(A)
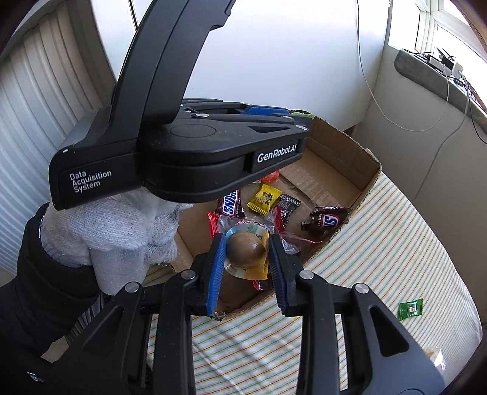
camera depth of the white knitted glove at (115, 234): 0.071 m
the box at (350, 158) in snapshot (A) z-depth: 0.229 m
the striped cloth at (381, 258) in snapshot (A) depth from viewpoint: 0.180 m
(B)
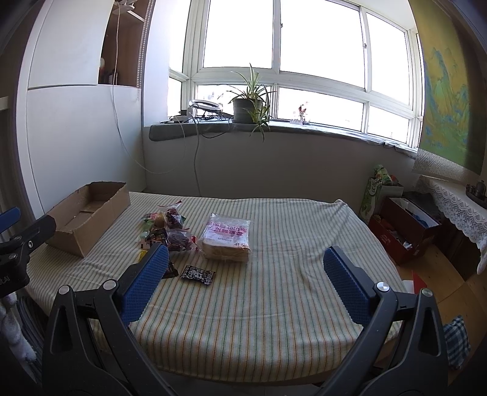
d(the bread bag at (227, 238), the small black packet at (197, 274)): 0.077 m
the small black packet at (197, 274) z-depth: 0.256 m
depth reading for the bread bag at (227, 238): 0.296 m
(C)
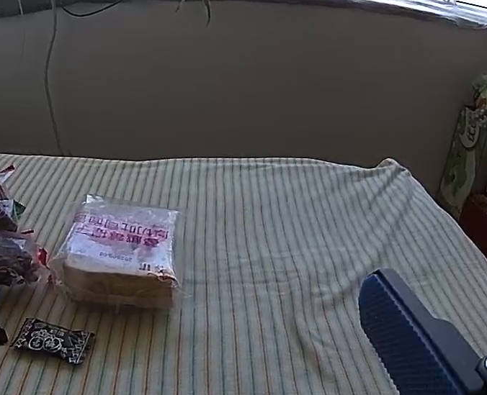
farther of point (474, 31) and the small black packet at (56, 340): Point (474, 31)
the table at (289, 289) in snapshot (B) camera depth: 0.244 m
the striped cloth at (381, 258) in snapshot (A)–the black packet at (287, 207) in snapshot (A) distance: 0.144 m
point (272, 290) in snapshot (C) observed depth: 0.335 m
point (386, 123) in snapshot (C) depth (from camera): 0.896 m
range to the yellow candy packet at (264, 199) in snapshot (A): 0.229 m
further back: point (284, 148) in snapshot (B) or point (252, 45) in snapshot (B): Point (252, 45) in snapshot (B)
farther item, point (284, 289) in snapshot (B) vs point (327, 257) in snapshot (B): Point (284, 289) in snapshot (B)
